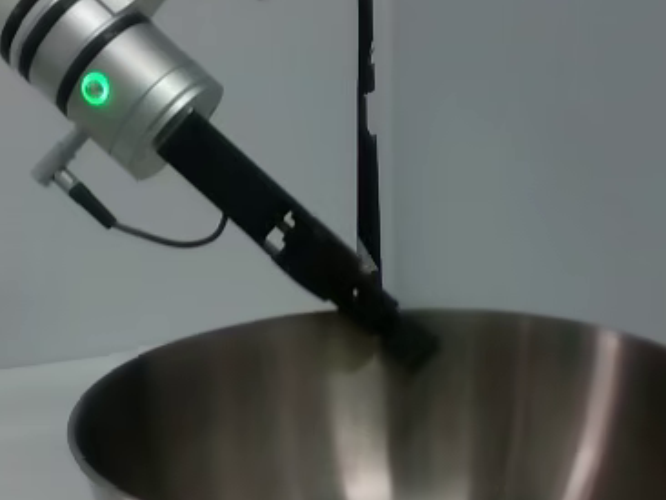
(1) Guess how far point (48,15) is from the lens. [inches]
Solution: Approximately 18.7in.
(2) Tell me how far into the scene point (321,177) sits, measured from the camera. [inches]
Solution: Around 40.3in.
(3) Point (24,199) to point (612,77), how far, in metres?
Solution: I'd say 0.452m.
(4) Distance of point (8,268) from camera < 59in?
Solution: yes
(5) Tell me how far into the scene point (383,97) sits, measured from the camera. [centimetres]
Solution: It's 104.2cm away.
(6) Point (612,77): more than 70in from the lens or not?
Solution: no
